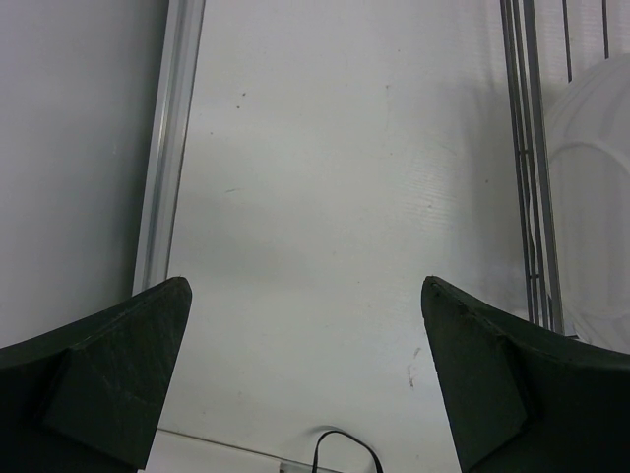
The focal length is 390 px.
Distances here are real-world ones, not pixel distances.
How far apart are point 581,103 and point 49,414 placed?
30.2 cm

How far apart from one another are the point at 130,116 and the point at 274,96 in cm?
16.5

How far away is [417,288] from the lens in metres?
0.362

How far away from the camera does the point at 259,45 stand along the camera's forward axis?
34.7cm

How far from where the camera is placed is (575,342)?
8.4 centimetres

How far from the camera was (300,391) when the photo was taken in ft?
1.278

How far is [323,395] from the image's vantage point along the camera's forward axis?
38.8cm

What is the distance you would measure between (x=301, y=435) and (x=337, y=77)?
35.3cm

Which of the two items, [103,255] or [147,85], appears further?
[103,255]

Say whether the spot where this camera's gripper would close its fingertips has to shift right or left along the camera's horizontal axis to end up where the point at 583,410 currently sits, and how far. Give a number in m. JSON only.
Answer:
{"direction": "right", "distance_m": 0.047}

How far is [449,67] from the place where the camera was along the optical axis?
33.3 centimetres

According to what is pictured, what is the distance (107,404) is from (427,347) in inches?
12.82

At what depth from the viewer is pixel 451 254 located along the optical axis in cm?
35.5

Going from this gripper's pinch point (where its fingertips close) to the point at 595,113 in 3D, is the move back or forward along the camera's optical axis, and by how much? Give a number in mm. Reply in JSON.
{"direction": "forward", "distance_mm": 80}

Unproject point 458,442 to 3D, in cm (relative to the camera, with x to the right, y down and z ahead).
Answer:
(4.1, 5.9, 11.2)

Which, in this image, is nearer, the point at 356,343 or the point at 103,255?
the point at 356,343

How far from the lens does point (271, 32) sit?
0.344 meters

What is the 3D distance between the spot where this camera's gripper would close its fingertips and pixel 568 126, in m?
0.216

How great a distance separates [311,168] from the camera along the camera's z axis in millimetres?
357

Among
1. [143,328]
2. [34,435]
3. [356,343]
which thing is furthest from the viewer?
[356,343]

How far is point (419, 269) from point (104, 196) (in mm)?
343

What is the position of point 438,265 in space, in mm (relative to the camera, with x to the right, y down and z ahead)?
(112, 22, 357)

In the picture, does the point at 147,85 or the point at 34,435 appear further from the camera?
the point at 147,85

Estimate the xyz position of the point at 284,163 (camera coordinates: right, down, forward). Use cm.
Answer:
(-3.0, -7.3, 35.9)

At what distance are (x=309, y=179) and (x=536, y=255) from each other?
216mm

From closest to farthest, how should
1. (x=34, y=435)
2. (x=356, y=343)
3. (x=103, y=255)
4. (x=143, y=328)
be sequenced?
(x=34, y=435)
(x=143, y=328)
(x=356, y=343)
(x=103, y=255)

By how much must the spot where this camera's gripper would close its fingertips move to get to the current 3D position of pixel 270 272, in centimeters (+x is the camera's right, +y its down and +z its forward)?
(-4.0, 1.3, 22.6)
